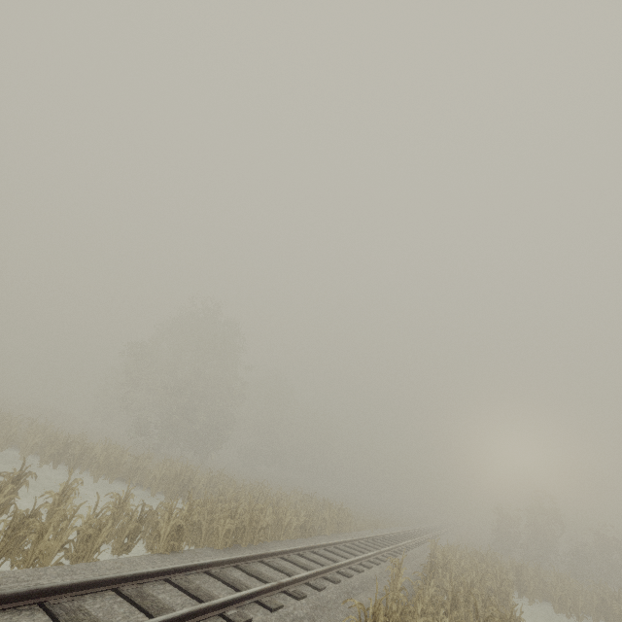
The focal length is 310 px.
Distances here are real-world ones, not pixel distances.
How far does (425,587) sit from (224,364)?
35.0 m

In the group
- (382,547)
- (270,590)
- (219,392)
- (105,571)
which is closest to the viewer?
(105,571)

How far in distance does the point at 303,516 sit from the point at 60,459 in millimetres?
13817

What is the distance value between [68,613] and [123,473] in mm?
18873

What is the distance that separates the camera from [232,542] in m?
10.6

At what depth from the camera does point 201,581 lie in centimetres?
700

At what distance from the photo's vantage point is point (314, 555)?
11805 millimetres

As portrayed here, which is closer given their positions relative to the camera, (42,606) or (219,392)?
(42,606)

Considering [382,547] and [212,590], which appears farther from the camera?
[382,547]

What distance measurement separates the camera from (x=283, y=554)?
10.4 meters

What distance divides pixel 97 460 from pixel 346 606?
16.0 meters

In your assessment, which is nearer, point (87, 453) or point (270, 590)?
point (270, 590)

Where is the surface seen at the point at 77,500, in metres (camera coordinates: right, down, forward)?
(-10.06, 8.14, 13.39)

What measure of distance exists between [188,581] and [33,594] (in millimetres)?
2967

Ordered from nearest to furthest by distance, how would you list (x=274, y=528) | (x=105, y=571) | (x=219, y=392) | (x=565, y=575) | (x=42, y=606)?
(x=42, y=606)
(x=105, y=571)
(x=274, y=528)
(x=565, y=575)
(x=219, y=392)

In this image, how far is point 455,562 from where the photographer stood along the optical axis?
13.8 m

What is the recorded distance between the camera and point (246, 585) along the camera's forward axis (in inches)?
287

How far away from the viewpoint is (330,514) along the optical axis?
59.0ft

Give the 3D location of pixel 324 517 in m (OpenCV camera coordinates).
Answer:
(0.79, 12.44, 18.73)
